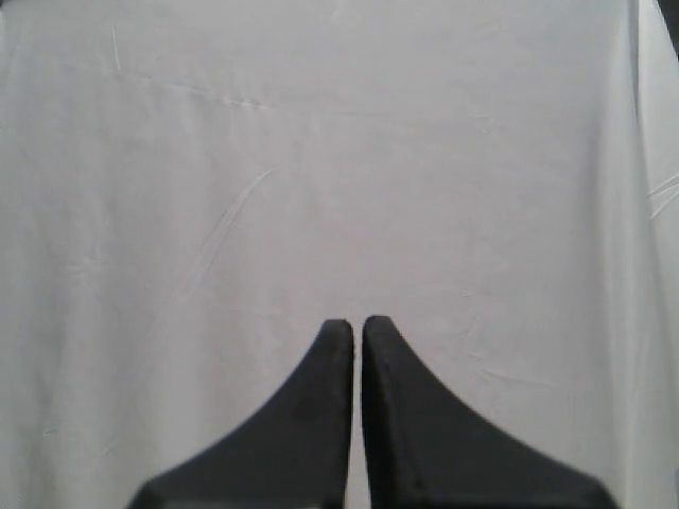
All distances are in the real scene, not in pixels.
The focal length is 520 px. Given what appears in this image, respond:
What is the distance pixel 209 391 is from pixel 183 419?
2.14 inches

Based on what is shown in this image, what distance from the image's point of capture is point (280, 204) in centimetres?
82.8

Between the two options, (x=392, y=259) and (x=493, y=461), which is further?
(x=392, y=259)

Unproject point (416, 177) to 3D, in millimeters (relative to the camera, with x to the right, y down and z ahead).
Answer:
(124, -88, 829)

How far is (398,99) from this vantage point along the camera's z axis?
33.65 inches

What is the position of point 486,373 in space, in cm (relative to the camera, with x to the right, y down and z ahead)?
(21.9, 20.9, 77.9)

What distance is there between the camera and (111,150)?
84.8 cm

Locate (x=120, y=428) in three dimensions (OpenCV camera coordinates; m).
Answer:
(-0.322, 0.290, 0.780)

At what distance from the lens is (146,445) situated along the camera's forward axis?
30.54 inches

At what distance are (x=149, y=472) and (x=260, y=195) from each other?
441 mm

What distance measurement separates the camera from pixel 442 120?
0.846 meters

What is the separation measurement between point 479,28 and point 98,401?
0.841 m

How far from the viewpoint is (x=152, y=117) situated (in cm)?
85.7

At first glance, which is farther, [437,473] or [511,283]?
[511,283]

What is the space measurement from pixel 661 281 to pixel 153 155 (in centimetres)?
79.4

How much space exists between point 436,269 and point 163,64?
56.0 centimetres

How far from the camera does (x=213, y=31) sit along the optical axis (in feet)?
2.904

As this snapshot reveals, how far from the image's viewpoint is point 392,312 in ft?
2.611

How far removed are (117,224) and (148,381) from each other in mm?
247

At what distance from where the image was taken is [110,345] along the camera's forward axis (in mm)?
800

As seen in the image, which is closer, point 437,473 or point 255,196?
point 437,473
